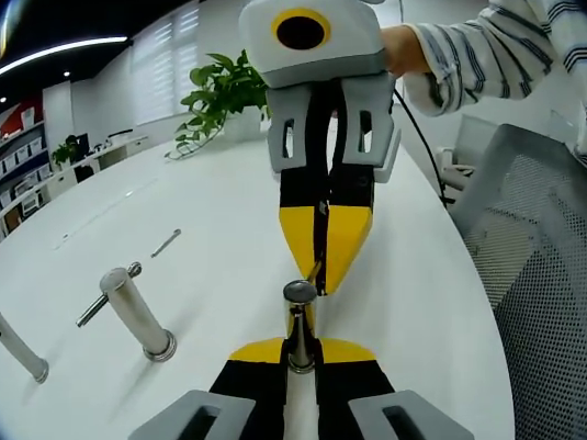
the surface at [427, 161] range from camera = 204.6 centimeters
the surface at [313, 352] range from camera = 10.4 centimeters
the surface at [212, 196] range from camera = 34.4 centimeters
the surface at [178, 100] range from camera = 265.9 centimeters
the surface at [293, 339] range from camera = 9.6 centimeters
